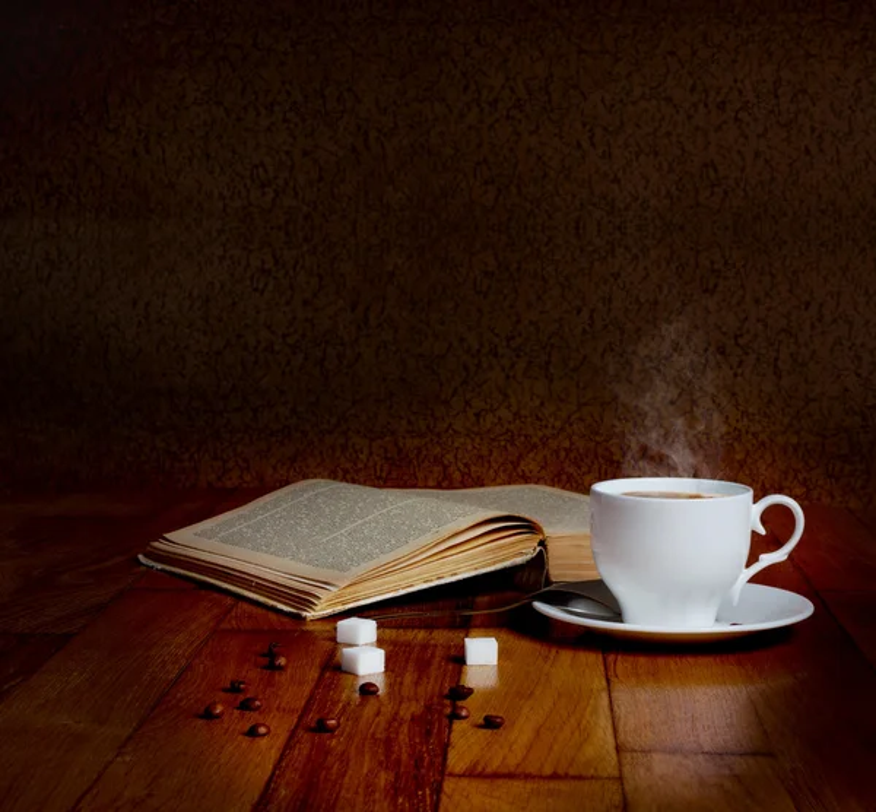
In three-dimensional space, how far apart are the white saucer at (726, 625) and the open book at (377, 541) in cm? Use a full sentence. The white saucer at (726, 625) and the open book at (377, 541) are 24.4 centimetres apart.
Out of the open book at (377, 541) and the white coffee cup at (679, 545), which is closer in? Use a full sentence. Between the open book at (377, 541) and the white coffee cup at (679, 545), the one that comes first in depth is the white coffee cup.
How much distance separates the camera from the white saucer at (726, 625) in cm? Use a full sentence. The distance from the camera to the white saucer at (726, 625) is 103.1 centimetres.
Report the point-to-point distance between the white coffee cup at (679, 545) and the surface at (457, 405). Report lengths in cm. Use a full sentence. A string stretched from the white coffee cup at (679, 545) to the surface at (457, 405) would measure 60.5 centimetres.
